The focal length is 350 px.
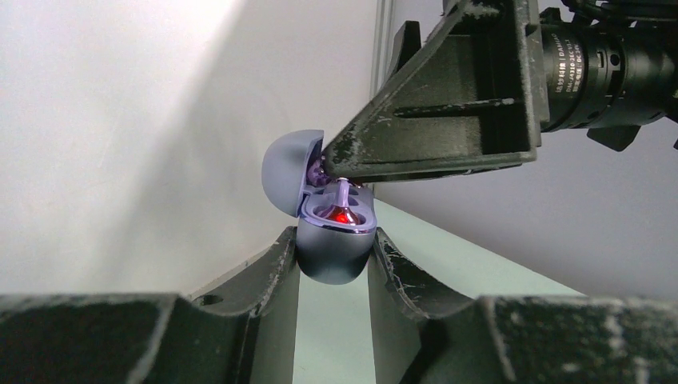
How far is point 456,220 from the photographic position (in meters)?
0.86

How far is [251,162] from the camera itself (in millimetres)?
642

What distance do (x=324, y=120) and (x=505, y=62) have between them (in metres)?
0.64

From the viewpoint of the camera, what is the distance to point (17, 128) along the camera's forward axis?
0.37 metres

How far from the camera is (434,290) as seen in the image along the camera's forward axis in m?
0.08

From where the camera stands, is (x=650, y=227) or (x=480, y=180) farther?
(x=480, y=180)

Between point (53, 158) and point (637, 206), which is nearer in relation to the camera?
point (53, 158)

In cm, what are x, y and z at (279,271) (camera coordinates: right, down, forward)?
(-1.8, 2.3, 9.9)

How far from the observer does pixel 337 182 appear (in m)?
0.13

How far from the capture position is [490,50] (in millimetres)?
143

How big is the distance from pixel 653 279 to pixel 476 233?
33.2 centimetres

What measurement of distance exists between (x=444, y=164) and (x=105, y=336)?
0.13 meters

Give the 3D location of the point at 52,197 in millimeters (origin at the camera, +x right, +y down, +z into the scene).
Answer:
(-356, 6, 420)

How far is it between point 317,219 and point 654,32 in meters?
0.20

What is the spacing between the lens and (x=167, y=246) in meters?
0.57

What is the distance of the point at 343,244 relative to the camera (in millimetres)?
122

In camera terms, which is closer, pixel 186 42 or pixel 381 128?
pixel 381 128
